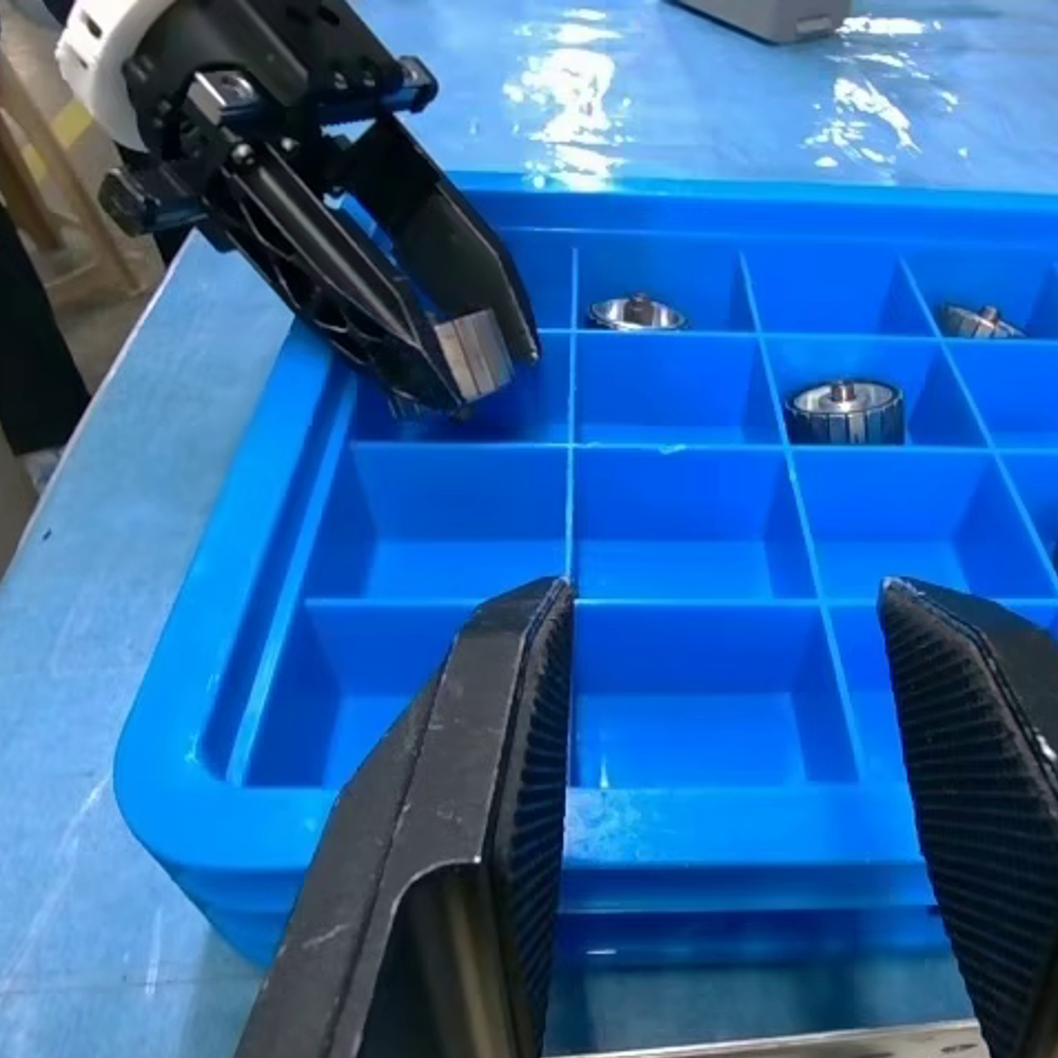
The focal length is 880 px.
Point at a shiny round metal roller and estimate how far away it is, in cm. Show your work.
Position in the image: (841, 411)
Edge pixels: (786, 411), (903, 411)
Size in pixels = 903 - 786 = 117 px
Physical size: about 3.1 cm
Depth = focal length * physical size / size in pixels = 880 * 3.1 / 117 = 23.3 cm
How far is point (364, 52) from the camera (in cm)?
20.6
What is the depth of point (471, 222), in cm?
22.6
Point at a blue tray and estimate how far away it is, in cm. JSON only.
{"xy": [737, 799], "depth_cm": 12.2}
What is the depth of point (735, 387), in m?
0.250
